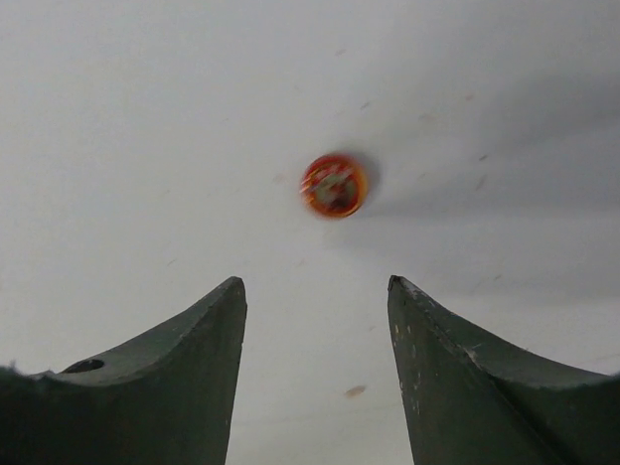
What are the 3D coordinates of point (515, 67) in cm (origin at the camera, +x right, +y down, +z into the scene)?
(7.8, -6.3, 16.0)

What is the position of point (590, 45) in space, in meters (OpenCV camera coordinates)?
(0.106, -0.071, 0.158)

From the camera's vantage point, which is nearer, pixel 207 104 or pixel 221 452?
pixel 221 452

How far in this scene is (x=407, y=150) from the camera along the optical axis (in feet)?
0.56

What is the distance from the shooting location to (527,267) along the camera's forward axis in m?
0.20

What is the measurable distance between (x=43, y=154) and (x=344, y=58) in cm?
12.1

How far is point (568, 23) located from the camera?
15.5 centimetres

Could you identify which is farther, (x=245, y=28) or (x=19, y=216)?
(x=19, y=216)

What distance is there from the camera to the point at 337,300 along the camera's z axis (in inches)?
7.87

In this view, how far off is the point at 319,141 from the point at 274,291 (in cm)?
7.1

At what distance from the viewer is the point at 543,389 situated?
0.05 m

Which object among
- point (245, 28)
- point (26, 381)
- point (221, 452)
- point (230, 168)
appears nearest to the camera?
point (26, 381)

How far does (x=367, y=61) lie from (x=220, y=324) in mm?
109

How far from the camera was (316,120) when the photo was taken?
0.17 metres

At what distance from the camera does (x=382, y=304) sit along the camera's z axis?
0.20m

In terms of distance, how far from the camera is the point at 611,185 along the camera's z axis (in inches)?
7.17

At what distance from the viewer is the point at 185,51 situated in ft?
0.50

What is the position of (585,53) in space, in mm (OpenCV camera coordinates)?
(105, -68, 159)

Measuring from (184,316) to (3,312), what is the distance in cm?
14.1

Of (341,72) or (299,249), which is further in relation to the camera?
(299,249)

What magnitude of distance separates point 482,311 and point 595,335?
66 mm

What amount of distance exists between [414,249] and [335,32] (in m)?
0.10

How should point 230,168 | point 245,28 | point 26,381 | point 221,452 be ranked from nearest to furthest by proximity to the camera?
point 26,381, point 221,452, point 245,28, point 230,168
